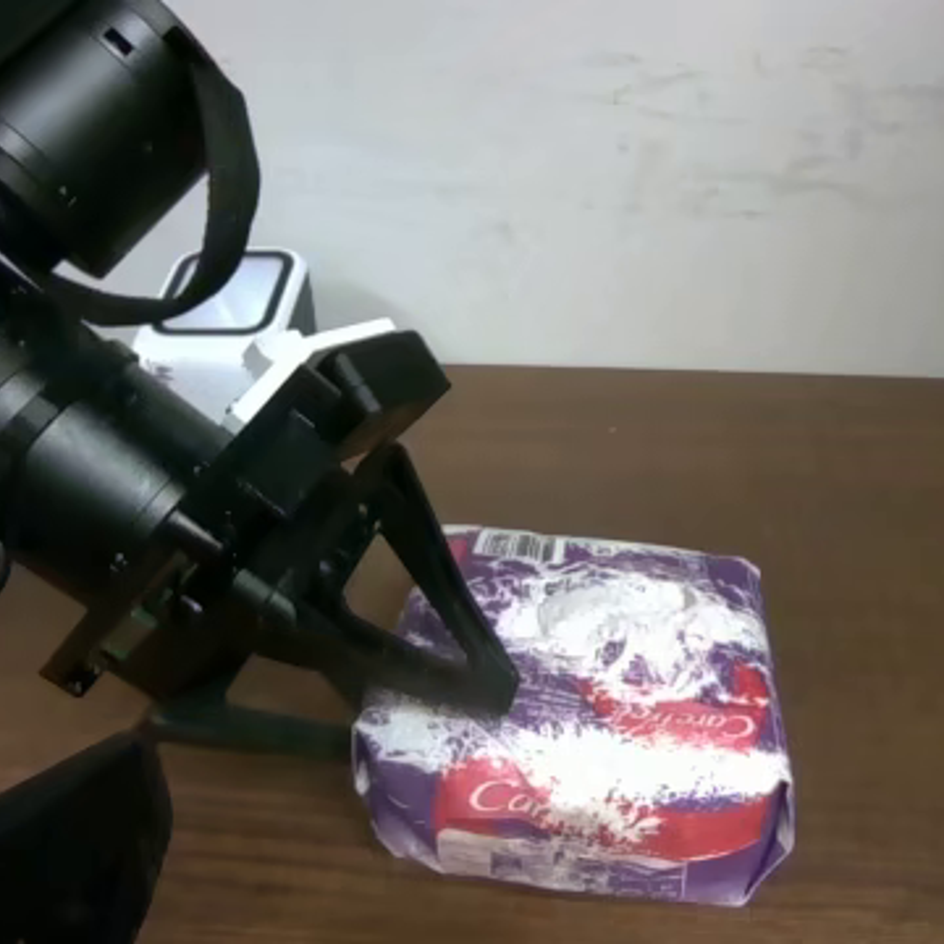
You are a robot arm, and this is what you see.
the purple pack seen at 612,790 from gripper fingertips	155mm
